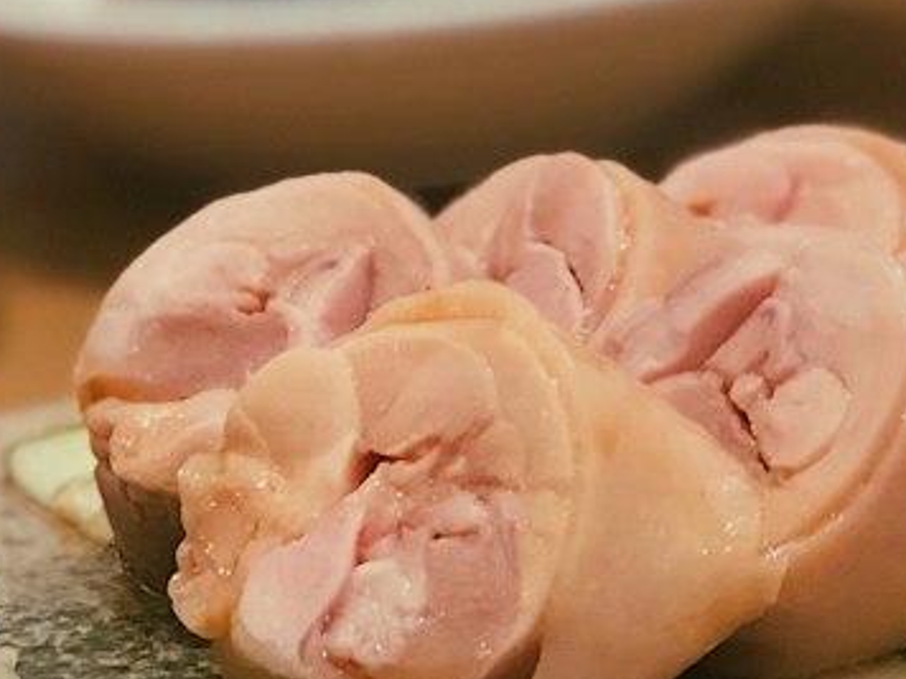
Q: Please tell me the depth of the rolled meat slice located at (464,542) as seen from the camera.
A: approx. 53.8 cm
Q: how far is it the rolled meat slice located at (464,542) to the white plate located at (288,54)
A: approx. 18.1 cm
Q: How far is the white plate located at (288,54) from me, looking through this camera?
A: approx. 71.1 cm
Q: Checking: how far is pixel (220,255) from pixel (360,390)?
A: approx. 3.7 cm
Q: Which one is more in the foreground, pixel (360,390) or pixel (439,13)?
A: pixel (360,390)
